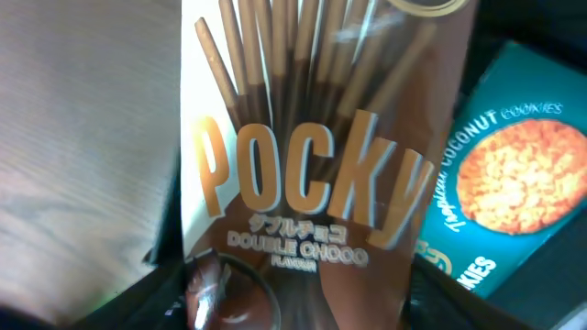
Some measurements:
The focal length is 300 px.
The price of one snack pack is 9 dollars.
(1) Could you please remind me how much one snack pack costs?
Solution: 9 dollars
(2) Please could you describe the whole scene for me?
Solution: A brown and white Pocky box, labelled double choco flavour, fills the middle of the view, with dark shapes at the bottom edge in front of it. To the right is a teal package of tropical coconut cookies with a picture of a round cookie. A greyish-brown surface is visible on the left.
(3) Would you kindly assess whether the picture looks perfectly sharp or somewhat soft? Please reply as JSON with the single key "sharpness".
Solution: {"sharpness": "somewhat soft"}
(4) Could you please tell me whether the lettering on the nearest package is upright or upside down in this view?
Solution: The lettering is upright, with a slight tilt.
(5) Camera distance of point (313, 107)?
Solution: Roughly 8.0 cm.
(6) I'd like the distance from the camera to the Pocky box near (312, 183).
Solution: Approximately 8.1 cm.
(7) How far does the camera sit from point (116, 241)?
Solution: About 27.5 cm from the camera.
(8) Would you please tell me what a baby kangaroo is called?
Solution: A baby kangaroo is called a joey.
